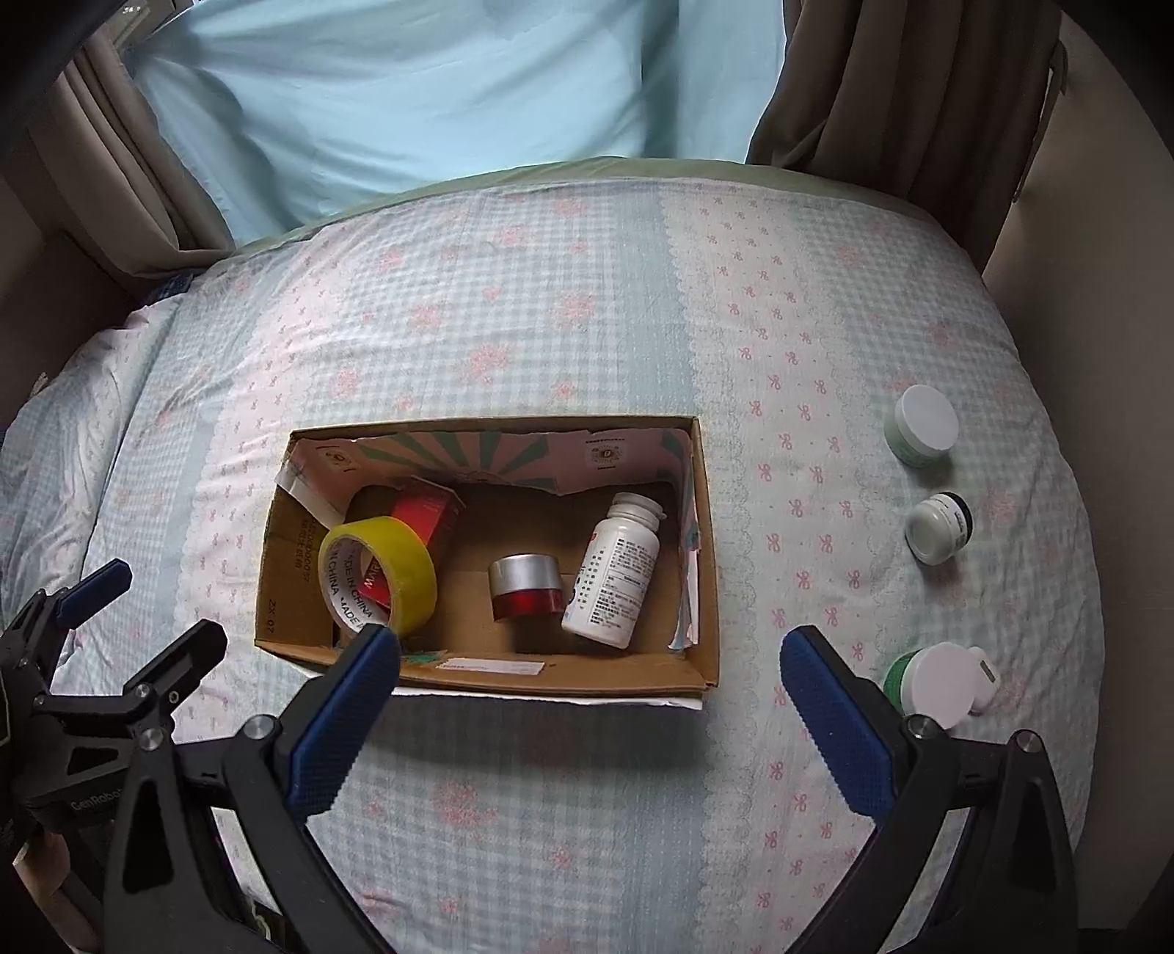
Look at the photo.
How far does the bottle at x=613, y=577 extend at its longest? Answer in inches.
Roughly 4.2 inches.
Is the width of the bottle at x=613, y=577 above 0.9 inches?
yes
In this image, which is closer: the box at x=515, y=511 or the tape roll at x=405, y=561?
The tape roll is closer.
